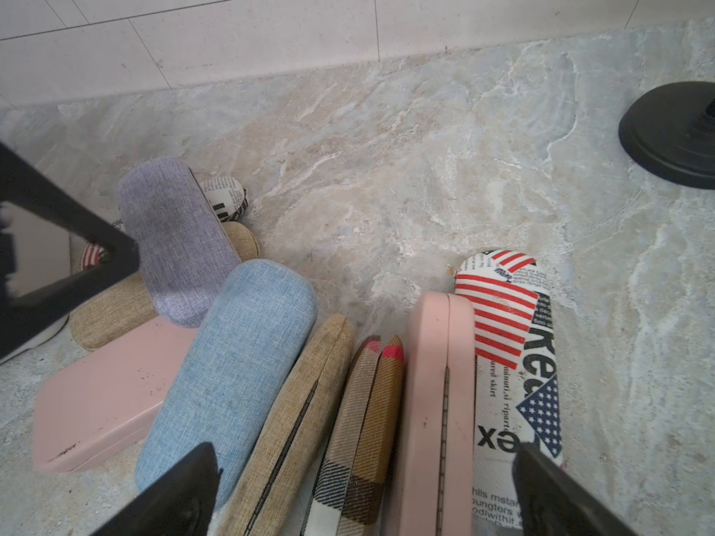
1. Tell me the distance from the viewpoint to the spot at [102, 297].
It's roughly 248 millimetres from the lens.
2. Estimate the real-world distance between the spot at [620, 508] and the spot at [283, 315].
About 221 millimetres apart.
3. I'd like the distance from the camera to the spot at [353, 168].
It's 327 millimetres away.
